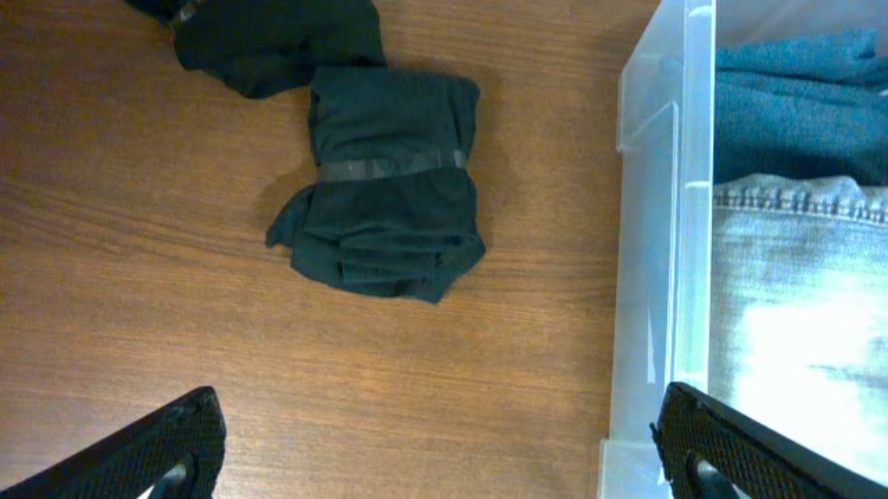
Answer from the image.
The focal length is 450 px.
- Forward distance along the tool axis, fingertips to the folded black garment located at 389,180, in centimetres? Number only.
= 21.2
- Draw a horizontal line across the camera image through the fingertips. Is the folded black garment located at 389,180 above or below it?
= above
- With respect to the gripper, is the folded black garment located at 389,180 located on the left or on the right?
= left
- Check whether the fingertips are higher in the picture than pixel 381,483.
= yes
